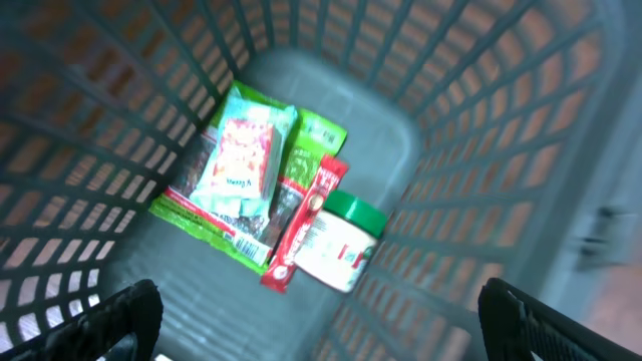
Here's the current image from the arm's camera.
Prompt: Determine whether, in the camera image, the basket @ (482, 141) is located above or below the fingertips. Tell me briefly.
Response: In the camera image, the basket @ (482, 141) is above the fingertips.

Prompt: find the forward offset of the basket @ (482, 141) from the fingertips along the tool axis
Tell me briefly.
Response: 166 mm or so.

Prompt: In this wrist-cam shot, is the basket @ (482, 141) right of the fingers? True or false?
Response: True.

